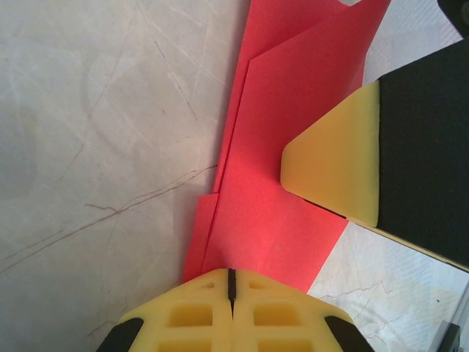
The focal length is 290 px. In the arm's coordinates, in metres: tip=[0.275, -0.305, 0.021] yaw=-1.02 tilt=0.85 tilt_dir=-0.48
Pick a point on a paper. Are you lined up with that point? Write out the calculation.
Paper: at (286, 139)
Spot straight below the gripper: (220, 280)
Offset right in the picture ≈ 0.027 m
Offset up in the picture ≈ 0.048 m
Picture right, in the arm's axes = (cos(yaw), sin(yaw)) = (cos(-1.02), sin(-1.02)) = (0.523, -0.852)
Picture up, in the arm's axes = (-sin(yaw), cos(yaw)) = (0.852, 0.523)
Move = offset right × picture right + offset up × picture up = 0.027 × (0.523, -0.852) + 0.048 × (0.852, 0.523) = (0.055, 0.002) m
Target = tip + move = (0.275, -0.305) + (0.055, 0.002) = (0.330, -0.303) m
Length of the move = √(0.055² + 0.002²) = 0.055 m
Lined up (within 0.02 m)? 0.055 ≥ 0.02, so no
